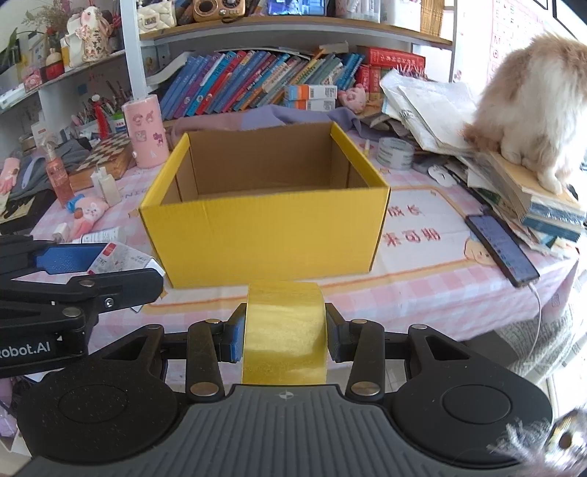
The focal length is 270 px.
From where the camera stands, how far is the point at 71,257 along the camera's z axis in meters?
0.134

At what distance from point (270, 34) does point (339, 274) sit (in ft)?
2.705

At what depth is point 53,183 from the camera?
420 millimetres

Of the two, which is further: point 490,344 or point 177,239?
point 490,344

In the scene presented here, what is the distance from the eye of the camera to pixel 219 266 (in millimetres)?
282

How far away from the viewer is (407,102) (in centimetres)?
55.7

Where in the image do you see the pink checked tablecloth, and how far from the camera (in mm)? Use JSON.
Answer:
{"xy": [440, 304], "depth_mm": 300}

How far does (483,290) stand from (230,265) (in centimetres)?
33.4

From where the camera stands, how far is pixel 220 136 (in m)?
0.390

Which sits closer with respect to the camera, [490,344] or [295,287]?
[295,287]

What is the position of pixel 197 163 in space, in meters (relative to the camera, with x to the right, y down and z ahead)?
(-0.141, -0.130, 0.412)

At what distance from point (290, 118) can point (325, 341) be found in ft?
2.196

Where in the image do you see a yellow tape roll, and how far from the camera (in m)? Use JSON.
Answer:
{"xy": [284, 330], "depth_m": 0.121}

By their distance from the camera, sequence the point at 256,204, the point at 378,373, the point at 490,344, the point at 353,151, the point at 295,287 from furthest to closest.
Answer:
the point at 490,344 > the point at 353,151 > the point at 256,204 > the point at 295,287 > the point at 378,373

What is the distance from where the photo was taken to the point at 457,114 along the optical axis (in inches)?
21.71

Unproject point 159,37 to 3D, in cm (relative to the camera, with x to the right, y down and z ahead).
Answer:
(-34.7, -57.1, 53.8)

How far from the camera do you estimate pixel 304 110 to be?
27.39 inches

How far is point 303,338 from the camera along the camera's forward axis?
120 mm

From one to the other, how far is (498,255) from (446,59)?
749 mm
